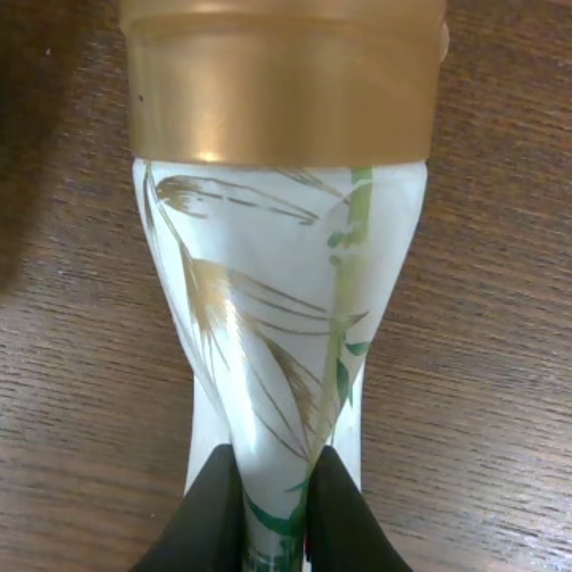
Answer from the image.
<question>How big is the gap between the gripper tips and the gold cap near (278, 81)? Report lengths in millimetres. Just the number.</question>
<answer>67</answer>
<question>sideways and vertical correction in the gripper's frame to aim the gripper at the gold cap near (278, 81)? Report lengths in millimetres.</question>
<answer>right: 1, then up: 67</answer>
